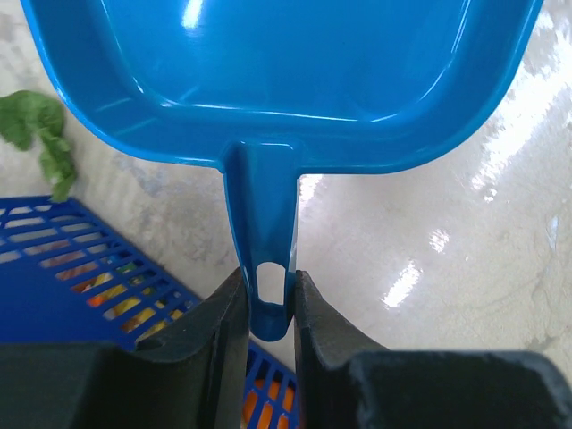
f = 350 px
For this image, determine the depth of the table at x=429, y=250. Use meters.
About 0.272 m
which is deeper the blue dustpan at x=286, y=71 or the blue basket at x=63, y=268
The blue basket
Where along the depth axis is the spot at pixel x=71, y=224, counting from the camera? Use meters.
About 0.321 m
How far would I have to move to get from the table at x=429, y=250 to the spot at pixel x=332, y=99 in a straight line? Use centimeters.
About 20.7 cm
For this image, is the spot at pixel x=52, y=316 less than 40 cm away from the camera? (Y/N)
Y
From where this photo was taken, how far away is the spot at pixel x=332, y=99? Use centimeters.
About 9.9 cm
